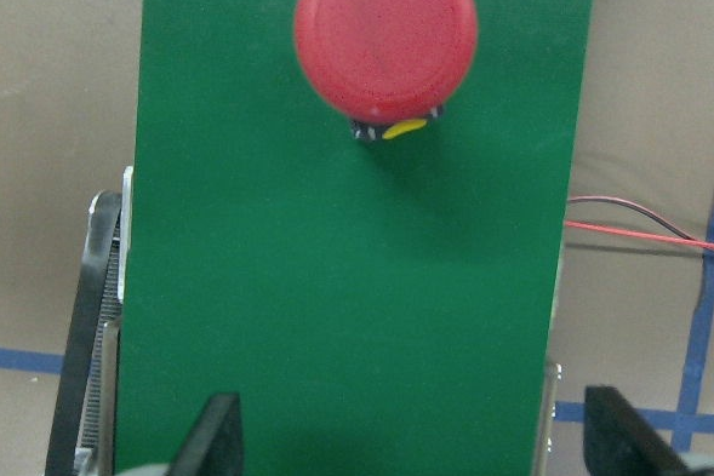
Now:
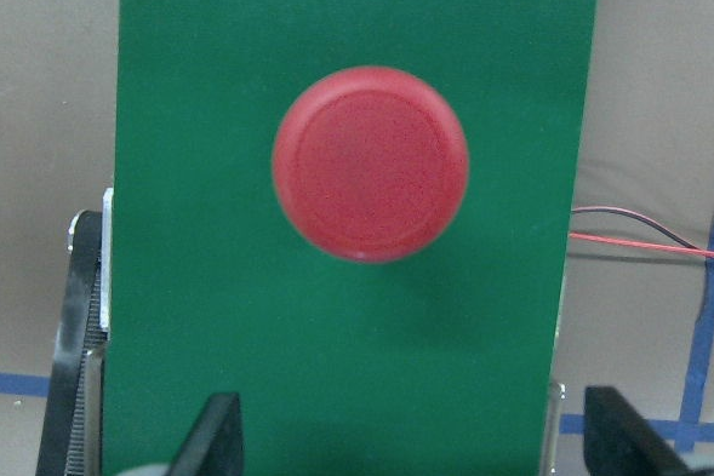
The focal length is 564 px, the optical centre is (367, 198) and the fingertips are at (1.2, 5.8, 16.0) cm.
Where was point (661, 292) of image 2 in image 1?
[659, 283]
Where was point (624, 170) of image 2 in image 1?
[623, 163]
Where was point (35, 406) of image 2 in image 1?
[51, 383]
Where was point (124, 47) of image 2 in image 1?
[146, 28]
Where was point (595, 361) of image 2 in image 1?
[594, 350]
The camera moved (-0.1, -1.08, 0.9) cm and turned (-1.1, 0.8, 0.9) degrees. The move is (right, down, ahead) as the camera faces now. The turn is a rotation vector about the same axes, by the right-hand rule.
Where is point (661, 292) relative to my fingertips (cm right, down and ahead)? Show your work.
Same point in image 1: (659, 283)
Lens distortion: small
Corrected for the turn = (659, 283) rotated by (1.1, -0.8, -0.9) degrees = (650, 267)
Parallax in y = 267 - 292 = -25 px
Pixels from centre = 267 - 198 = 69 px
Depth = (focal length * move down - pixels from centre * move ahead) / parallax = (564 * (-1.08) - 69 * 0.9) / (-25) = (-609.12 - 62.1) / (-25) = -671.22 / (-25) = 26.8 cm
Right of the camera = (x - centre x) * depth / focal length = (661 - 367) * 26.8 / 564 = 14.0 cm
Down from the camera = (y - centre y) * depth / focal length = (292 - 198) * 26.8 / 564 = 4.5 cm
Offset = (right, down, depth) - fingertips = (14.0, 4.5, 26.8) - (1.2, 5.8, 16.0) = (12.8, -1.3, 10.8) cm
Between the fingers? no
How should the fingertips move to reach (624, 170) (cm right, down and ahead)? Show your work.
Same point in image 1: (623, 163)
Lens distortion: small
Corrected for the turn = (623, 163) rotated by (1.1, -0.8, -0.9) degrees = (613, 148)
Parallax in y = 148 - 170 = -22 px
Pixels from centre = 148 - 198 = -50 px
Depth = (focal length * move down - pixels from centre * move ahead) / parallax = (564 * (-1.08) - (-50) * 0.9) / (-22) = (-609.12 - (-45)) / (-22) = -564.12 / (-22) = 25.6 cm
Right of the camera = (x - centre x) * depth / focal length = (624 - 367) * 25.6 / 564 = 11.7 cm
Down from the camera = (y - centre y) * depth / focal length = (170 - 198) * 25.6 / 564 = -1.3 cm
Offset = (right, down, depth) - fingertips = (11.7, -1.3, 25.6) - (1.2, 5.8, 16.0) = (10.5, -7.1, 9.6) cm
Between the fingers? no
